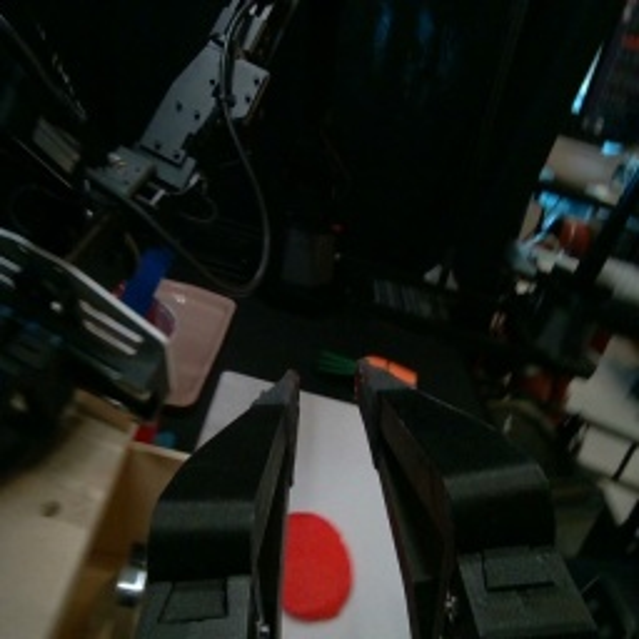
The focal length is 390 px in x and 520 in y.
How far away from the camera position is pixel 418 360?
2.073 ft

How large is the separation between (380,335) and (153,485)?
0.451 meters

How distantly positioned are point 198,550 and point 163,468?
219mm

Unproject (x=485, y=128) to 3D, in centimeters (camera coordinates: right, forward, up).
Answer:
(32.7, 76.4, 28.3)

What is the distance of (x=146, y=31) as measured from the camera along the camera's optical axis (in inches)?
29.10

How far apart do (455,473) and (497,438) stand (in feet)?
0.054

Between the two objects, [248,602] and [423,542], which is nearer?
[248,602]

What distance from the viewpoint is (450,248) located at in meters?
0.868

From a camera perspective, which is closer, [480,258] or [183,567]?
[183,567]

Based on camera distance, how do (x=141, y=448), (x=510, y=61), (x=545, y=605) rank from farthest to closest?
1. (x=510, y=61)
2. (x=141, y=448)
3. (x=545, y=605)

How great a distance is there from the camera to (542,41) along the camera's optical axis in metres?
0.732

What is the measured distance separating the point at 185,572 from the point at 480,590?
5.2 cm

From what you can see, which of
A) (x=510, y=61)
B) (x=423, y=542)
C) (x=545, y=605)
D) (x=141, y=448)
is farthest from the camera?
(x=510, y=61)

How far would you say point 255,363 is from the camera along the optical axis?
1.700 feet

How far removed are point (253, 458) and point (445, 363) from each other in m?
0.605

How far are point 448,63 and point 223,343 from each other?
0.595 meters

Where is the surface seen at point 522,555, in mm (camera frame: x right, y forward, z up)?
(37, 71, -32)

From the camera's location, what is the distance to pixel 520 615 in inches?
2.52

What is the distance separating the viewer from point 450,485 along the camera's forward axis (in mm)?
73

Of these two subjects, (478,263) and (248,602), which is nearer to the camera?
(248,602)

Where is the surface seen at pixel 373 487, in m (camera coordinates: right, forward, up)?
(0.057, 0.412, -0.133)

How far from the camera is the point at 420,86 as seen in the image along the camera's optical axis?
76.8 cm

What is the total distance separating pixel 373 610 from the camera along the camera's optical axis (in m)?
0.317
